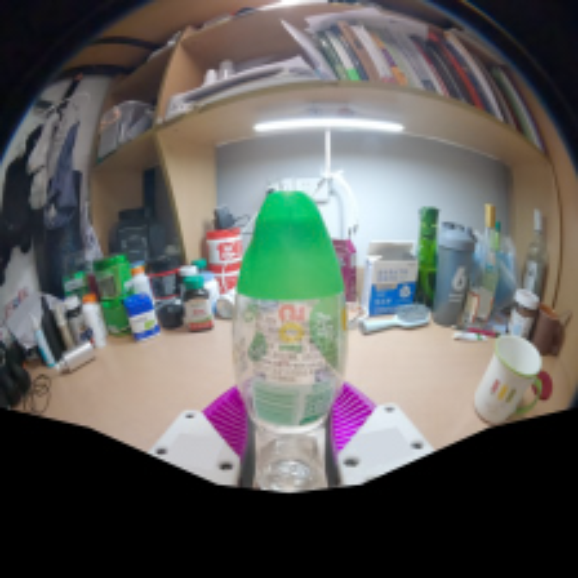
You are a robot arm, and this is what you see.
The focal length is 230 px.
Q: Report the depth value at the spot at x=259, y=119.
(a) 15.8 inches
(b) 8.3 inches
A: a
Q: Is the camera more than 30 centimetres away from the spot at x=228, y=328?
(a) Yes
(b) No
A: a
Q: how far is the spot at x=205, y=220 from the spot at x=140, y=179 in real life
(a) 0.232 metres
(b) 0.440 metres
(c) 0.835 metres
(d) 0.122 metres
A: b
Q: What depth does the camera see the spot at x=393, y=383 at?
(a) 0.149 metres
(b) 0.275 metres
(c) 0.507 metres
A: b
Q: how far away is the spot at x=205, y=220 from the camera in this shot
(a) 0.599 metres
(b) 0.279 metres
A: a
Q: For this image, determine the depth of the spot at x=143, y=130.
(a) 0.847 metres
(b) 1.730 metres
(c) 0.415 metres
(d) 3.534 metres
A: c
